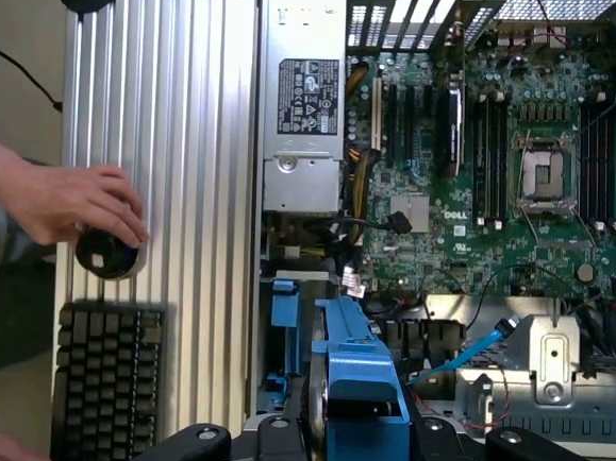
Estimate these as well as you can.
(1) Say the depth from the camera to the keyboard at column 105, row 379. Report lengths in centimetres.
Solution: approximately 48.8 cm
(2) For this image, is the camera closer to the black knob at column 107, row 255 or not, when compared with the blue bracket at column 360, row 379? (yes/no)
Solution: no
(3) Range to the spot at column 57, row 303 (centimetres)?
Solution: approximately 52.9 cm
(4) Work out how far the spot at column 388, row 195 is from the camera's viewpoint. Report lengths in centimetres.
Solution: approximately 49.6 cm
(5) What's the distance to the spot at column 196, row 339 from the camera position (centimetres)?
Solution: approximately 52.3 cm
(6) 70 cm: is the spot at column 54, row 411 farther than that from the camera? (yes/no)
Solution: no
